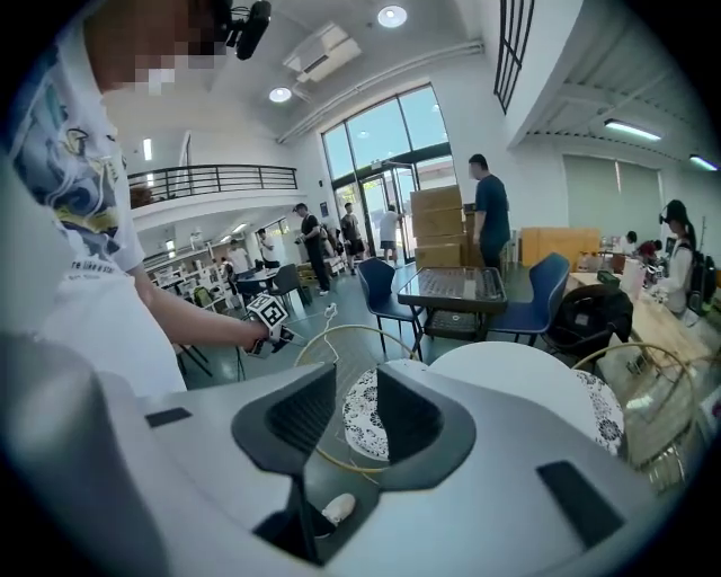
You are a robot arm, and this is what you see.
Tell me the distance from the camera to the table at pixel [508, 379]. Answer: 39 centimeters
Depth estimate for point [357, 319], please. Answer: 228 centimeters
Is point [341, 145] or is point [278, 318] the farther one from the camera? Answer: point [341, 145]
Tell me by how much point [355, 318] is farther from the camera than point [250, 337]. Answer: 192 centimeters
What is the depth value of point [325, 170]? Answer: 376 centimeters
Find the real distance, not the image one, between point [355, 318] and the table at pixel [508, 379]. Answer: 201 centimeters
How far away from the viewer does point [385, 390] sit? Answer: 9 centimeters
